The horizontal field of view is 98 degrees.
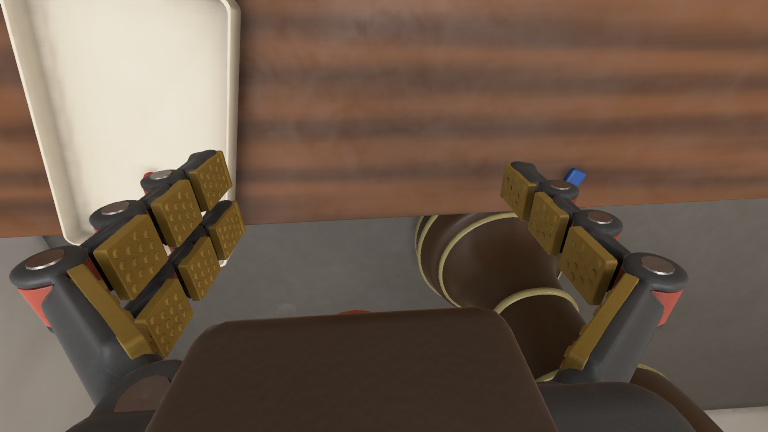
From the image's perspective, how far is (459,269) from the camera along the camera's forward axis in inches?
42.57

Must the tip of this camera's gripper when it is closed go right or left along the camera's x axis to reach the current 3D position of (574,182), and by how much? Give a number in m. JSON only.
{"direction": "right", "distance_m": 0.211}

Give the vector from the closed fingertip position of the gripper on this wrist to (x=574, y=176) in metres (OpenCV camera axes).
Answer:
(0.209, -0.027, 0.189)

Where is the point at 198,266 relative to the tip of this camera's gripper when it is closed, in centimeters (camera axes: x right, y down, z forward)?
(-6.5, 3.5, -3.7)

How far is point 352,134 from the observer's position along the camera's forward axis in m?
0.332

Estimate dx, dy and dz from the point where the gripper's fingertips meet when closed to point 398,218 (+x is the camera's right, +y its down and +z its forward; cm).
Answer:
(6.2, 2.5, 110.4)

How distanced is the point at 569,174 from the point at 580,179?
0.013 m

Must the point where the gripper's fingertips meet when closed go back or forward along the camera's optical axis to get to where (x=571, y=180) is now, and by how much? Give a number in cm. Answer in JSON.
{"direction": "forward", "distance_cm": 19.1}

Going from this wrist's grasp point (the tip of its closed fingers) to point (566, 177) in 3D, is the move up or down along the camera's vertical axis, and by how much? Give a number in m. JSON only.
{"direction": "up", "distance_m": 0.026}

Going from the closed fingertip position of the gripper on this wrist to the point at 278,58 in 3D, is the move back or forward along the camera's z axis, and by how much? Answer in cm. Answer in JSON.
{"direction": "forward", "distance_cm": 12.7}

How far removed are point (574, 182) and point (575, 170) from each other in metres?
0.014

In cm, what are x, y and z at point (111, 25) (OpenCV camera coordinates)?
(-22.1, -15.5, 27.3)

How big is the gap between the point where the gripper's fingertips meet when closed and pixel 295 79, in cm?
18.8

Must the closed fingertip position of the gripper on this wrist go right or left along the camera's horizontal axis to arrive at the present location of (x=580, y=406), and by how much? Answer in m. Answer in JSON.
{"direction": "right", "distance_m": 0.034}

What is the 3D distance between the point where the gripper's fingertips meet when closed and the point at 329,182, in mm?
197

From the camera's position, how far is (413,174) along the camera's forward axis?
0.357 metres

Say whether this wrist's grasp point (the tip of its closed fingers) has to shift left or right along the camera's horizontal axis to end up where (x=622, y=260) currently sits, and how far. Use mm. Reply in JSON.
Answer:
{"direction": "right", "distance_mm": 80}

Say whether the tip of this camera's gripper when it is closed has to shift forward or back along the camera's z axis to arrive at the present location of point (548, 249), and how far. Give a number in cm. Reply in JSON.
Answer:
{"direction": "back", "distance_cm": 3.9}

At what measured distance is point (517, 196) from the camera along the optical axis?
0.151m
